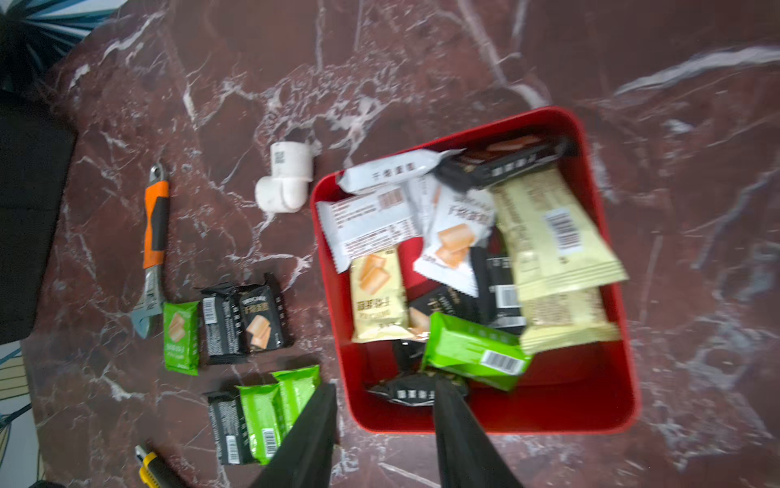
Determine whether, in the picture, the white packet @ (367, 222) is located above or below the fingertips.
above
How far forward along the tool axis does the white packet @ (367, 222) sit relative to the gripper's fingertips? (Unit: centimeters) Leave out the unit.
14.5
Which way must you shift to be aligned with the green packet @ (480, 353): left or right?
right
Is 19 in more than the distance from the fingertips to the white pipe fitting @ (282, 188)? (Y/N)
Y
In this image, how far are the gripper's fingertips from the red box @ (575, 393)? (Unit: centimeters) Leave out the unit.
18.1
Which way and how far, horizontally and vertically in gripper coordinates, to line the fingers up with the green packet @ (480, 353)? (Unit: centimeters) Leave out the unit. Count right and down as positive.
(7.0, 7.0)
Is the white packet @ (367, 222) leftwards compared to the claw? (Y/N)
Y
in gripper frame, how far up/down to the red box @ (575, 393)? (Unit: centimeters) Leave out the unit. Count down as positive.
9.4
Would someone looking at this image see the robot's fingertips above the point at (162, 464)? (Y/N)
Y
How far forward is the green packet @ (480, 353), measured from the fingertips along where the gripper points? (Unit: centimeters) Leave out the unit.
8.2
